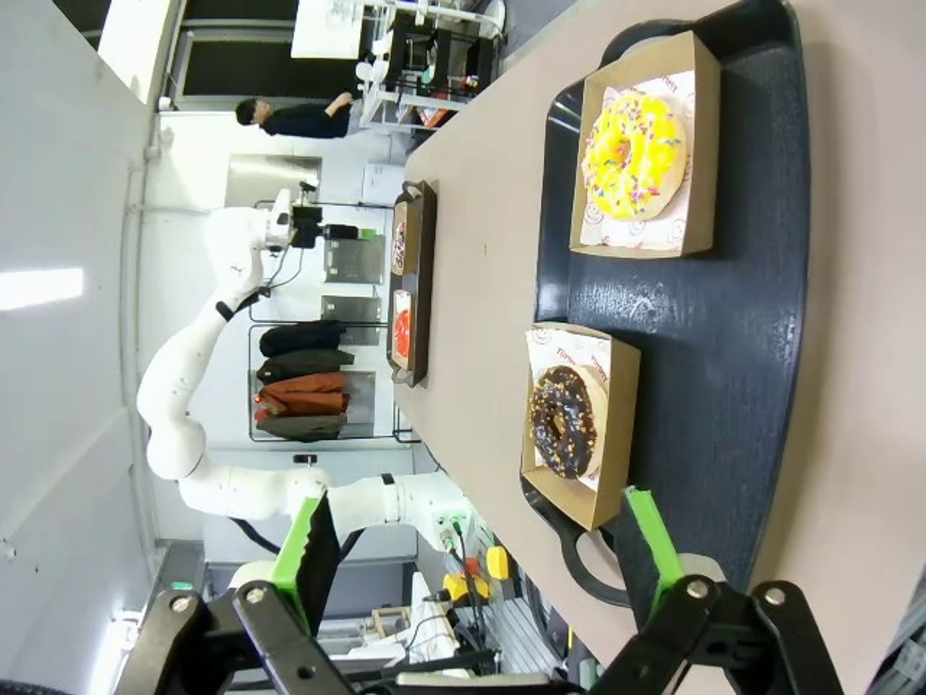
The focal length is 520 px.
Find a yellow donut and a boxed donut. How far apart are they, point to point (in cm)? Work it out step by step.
Yellow donut: pixel (634, 152), depth ≈ 31.2 cm
Boxed donut: pixel (583, 369), depth ≈ 39.2 cm
Gap across the image ≈ 14.4 cm
Depth gap = 39.2 − 31.2 = 8.0 cm
Distance = √(gap across the image² + depth gap²) = √(14.4² + 8.0²) = 16.5 cm
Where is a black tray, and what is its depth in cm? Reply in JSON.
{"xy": [712, 317], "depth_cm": 29.8}
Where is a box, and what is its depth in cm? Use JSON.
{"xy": [676, 54], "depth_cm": 28.8}
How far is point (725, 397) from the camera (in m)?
0.288
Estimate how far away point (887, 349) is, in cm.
18.8
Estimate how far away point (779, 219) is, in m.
0.245
